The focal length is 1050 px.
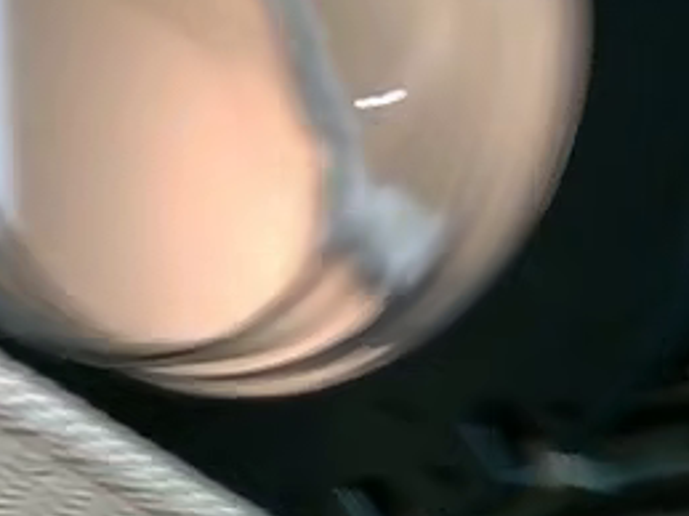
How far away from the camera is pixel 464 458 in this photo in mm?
422

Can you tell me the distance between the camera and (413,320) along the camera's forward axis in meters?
0.410

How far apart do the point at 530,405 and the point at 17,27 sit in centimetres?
24.7

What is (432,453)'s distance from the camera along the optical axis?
0.426 m

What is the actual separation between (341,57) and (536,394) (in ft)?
0.474

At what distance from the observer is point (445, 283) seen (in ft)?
1.320

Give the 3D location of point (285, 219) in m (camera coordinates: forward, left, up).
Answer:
(0.396, 0.023, 0.015)

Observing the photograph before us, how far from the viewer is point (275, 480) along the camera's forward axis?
450 mm

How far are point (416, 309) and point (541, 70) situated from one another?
9.8 centimetres

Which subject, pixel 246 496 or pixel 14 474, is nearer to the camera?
pixel 14 474

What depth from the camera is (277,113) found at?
39.0 centimetres

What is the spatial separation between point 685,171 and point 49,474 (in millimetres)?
231

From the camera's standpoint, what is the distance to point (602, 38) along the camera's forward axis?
368 mm

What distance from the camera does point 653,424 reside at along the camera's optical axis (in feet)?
1.428

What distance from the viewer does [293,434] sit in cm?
44.1

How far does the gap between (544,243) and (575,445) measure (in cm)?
7.9

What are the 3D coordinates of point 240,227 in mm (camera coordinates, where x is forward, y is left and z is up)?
(398, 40, 12)

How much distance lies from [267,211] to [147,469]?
0.368 ft

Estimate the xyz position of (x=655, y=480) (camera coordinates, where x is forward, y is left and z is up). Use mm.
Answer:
(431, -118, -86)
